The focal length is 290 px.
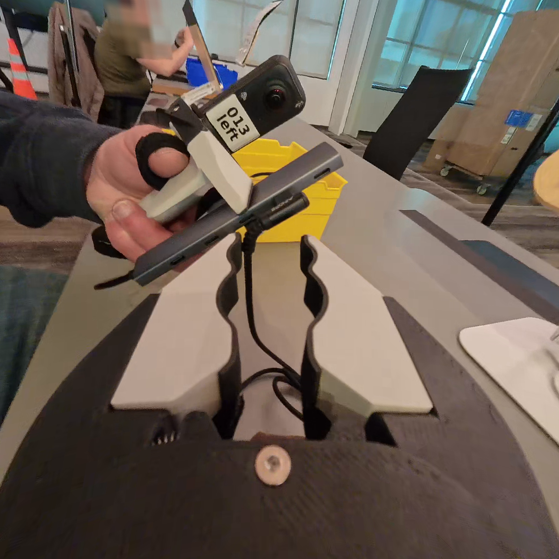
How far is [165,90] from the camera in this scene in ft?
4.807

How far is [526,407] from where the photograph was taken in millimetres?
278

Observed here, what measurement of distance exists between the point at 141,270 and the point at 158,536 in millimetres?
132

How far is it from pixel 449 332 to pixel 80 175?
41.0 centimetres

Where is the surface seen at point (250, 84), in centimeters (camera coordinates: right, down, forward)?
(-2.3, -15.4, 22.0)

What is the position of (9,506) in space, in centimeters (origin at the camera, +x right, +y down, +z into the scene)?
(-4.4, 3.7, 4.9)

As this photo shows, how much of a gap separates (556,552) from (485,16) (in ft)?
23.097

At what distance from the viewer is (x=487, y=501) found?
2.05 inches

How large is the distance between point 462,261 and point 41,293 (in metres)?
0.597

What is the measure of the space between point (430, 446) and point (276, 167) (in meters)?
0.550

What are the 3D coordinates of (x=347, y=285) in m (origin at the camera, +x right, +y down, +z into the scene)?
(0.023, 0.001, 0.099)

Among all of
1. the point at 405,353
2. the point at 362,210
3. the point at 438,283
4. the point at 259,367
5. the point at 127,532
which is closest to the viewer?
the point at 127,532

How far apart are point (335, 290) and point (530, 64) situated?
4.137 m

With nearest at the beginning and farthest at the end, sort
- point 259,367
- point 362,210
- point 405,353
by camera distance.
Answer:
point 405,353
point 259,367
point 362,210

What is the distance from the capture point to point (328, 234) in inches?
19.37

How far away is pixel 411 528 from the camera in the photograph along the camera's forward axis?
46 mm

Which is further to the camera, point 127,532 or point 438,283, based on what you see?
point 438,283

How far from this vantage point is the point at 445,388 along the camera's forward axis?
6.9 cm

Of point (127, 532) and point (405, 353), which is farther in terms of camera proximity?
point (405, 353)

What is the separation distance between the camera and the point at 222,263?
0.108 metres

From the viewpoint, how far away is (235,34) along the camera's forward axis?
13.098 ft

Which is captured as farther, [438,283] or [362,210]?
[362,210]

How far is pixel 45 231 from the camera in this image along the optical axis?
1.498 m
